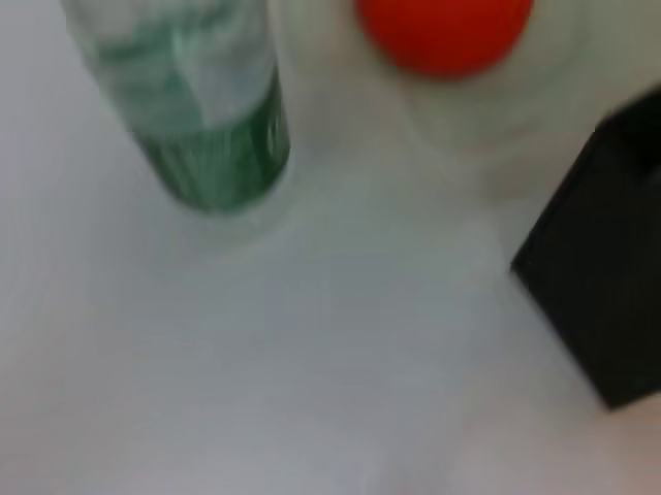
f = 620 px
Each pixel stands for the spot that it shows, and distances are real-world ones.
Q: distance between the spot at (175, 202) and the spot at (138, 331)?
Answer:
approx. 2.5 in
Distance of the spot at (197, 389) from the lens?
Answer:
approx. 10.7 in
depth check: the spot at (175, 202) vs the spot at (595, 388), which is farther
Answer:
the spot at (175, 202)
what is distance of the spot at (138, 331) to the camera
Answer:
approx. 11.1 in
Find the distance between the spot at (310, 119) and the camera.
Answer:
approx. 12.5 in
What's the distance to the spot at (289, 318) from the camera position?
Answer:
approx. 11.1 in
Range to the spot at (240, 341)?
Answer:
approx. 11.0 in
